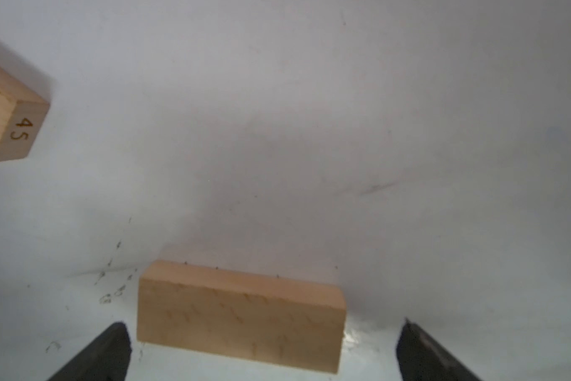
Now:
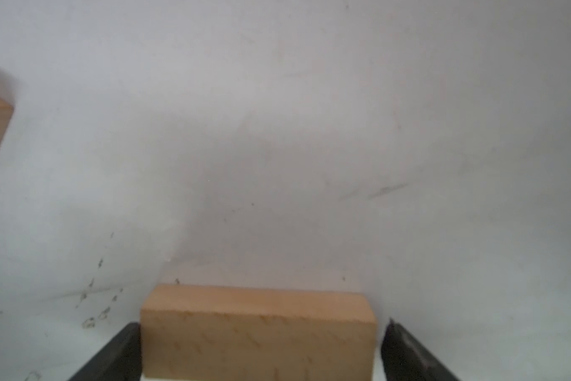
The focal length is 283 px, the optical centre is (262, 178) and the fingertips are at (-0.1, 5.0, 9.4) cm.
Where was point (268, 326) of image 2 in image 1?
[250, 303]
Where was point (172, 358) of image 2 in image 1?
[163, 325]
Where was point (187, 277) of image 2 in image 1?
[194, 260]
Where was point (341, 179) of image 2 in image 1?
[335, 177]
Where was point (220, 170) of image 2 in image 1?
[227, 165]
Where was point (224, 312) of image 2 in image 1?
[212, 288]
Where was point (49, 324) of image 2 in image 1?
[70, 299]
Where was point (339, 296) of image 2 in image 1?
[314, 283]
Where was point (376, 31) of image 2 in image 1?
[370, 45]
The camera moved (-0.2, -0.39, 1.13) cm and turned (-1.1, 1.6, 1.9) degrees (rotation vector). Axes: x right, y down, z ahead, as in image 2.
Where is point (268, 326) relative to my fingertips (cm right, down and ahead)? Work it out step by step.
Same point in image 1: (250, 303)
Lens distortion: small
Without the rotation = (250, 303) rotated by (1.1, -1.6, -1.9) degrees = (246, 297)
Disparity in y = 297 − 326 = -29 px
Pixels from centre = 297 − 178 = 119 px
Depth = (focal length × move down − pixels from centre × move ahead) ÷ disparity = (283 × (-0.39) − 119 × 1.13) ÷ (-29) = (-110.37 − 134.47) ÷ (-29) = -244.84 ÷ (-29) = 8.4 cm
Right of the camera ≈ 0.2 cm
Down from the camera ≈ 4.1 cm
Offset = (right, down, depth) − fingertips = (0.2, 4.1, 8.4) − (-0.1, 5.0, 9.4) = (0.3, -0.9, -1.0) cm
Between the fingers? maybe
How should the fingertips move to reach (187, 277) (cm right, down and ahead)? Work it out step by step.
Same point in image 1: (194, 260)
Lens distortion: small
Without the rotation = (194, 260) rotated by (1.1, -1.6, -1.9) degrees = (189, 257)
Disparity in y = 257 − 277 = -20 px
Pixels from centre = 257 − 178 = 79 px
Depth = (focal length × move down − pixels from centre × move ahead) ÷ disparity = (283 × (-0.39) − 79 × 1.13) ÷ (-20) = (-110.37 − 89.27) ÷ (-20) = -199.64 ÷ (-20) = 10.0 cm
Right of the camera ≈ -2.7 cm
Down from the camera ≈ 3.3 cm
Offset = (right, down, depth) − fingertips = (-2.7, 3.3, 10.0) − (-0.1, 5.0, 9.4) = (-2.6, -1.7, 0.6) cm
Between the fingers? maybe
